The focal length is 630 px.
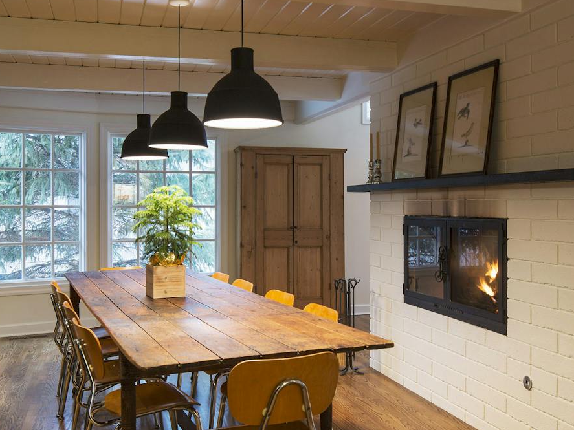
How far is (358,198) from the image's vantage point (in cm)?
808

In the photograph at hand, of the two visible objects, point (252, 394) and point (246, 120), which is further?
point (246, 120)

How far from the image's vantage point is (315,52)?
470 centimetres

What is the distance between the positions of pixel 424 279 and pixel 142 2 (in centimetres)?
255

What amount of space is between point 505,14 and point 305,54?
157 centimetres

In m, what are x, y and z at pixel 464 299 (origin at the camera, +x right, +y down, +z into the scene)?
(1.11, 0.53, 3.91)

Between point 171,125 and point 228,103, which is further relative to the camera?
point 171,125

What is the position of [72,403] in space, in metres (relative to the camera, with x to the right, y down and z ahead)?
(-1.48, 1.30, 4.24)

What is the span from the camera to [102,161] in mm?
6937

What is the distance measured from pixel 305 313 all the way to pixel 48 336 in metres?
4.21

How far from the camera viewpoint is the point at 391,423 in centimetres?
382

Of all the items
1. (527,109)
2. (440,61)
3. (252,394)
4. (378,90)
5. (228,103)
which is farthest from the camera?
(378,90)

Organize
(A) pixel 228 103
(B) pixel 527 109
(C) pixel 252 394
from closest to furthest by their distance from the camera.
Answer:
(C) pixel 252 394, (A) pixel 228 103, (B) pixel 527 109

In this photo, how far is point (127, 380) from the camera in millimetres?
2433

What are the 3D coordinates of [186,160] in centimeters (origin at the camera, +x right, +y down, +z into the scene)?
(-116, -62, 729)

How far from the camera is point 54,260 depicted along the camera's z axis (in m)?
6.82

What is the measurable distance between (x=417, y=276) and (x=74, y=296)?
272 cm

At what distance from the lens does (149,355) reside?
7.45 ft

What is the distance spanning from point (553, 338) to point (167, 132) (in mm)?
2522

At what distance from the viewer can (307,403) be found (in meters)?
2.17

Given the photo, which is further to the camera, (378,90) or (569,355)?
(378,90)

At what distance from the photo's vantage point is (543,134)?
329cm

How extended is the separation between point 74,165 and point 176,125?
3341 mm
